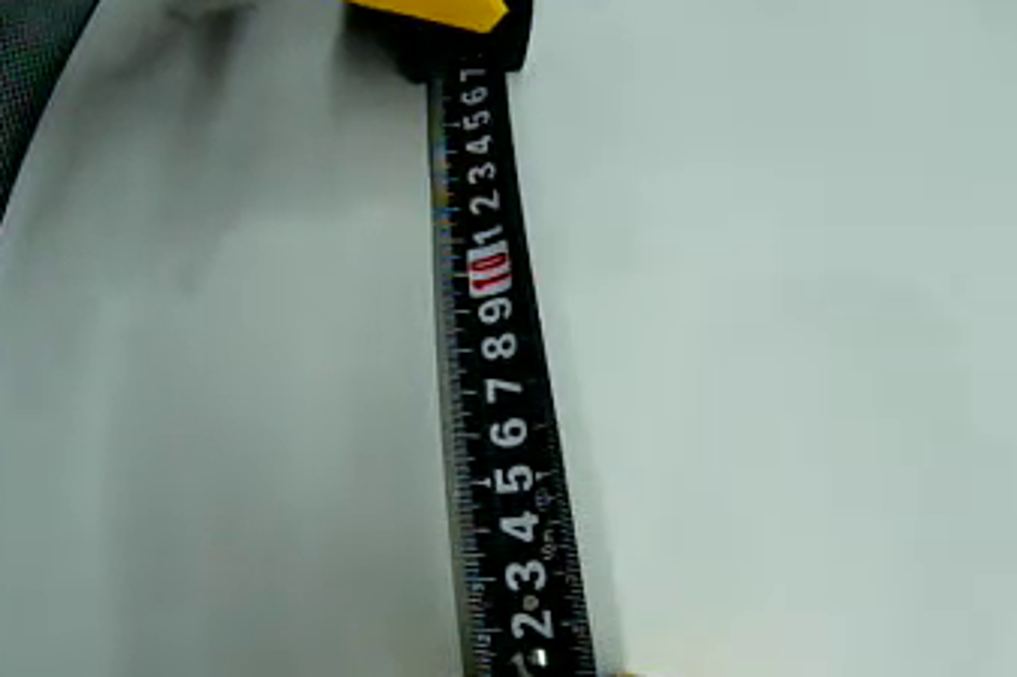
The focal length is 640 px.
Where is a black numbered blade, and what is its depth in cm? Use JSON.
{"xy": [528, 630], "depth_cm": 10.9}
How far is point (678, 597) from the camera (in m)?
0.13
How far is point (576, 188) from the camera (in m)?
0.16
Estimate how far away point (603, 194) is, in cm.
16.2
